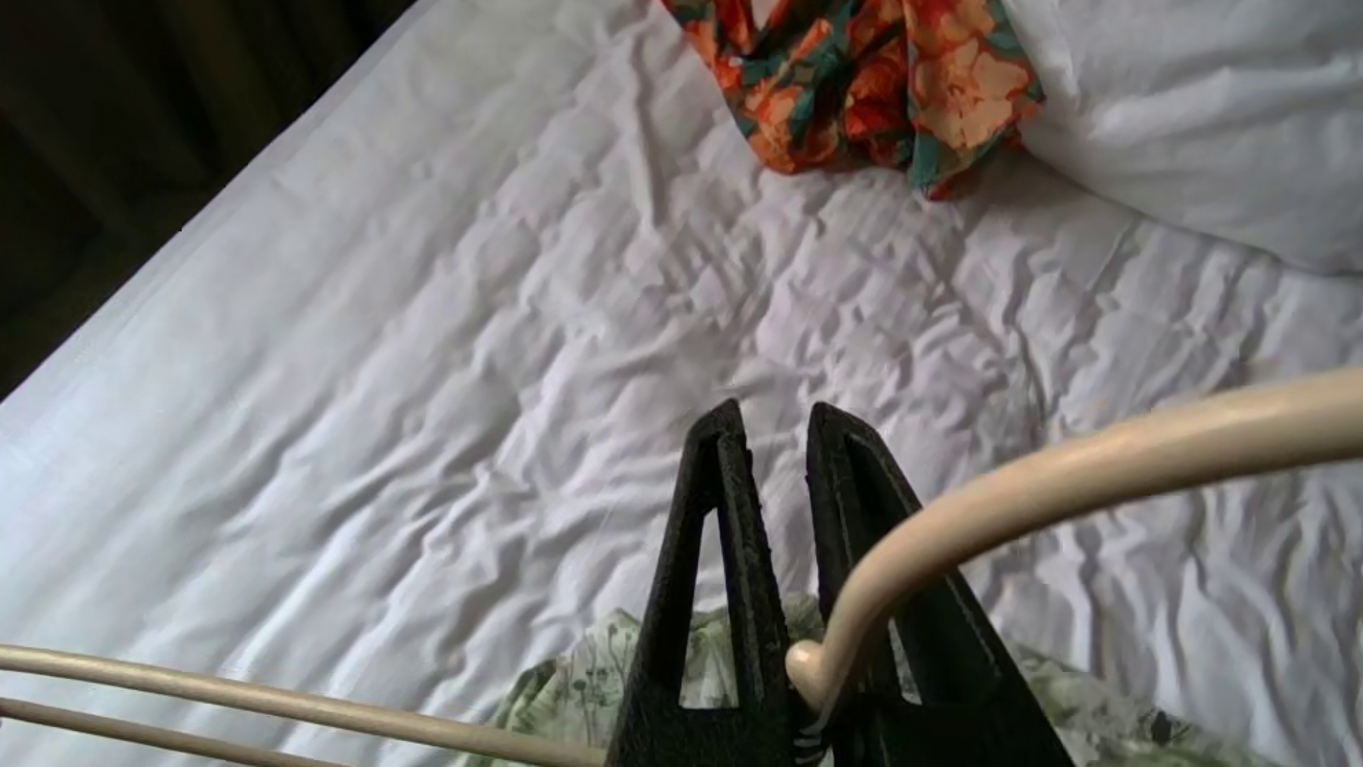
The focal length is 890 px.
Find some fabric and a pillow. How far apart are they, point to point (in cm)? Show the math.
Fabric: pixel (879, 79), depth ≈ 71.8 cm
Pillow: pixel (1332, 113), depth ≈ 65.1 cm
Difference across the image ≈ 33.1 cm
Depth difference = 71.8 - 65.1 = 6.7 cm
Straight-line distance = √(difference across the image² + depth difference²) = √(33.1² + 6.7²) = 33.8 cm
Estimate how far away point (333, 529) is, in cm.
62.3
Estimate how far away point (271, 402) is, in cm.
65.8
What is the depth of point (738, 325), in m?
0.71
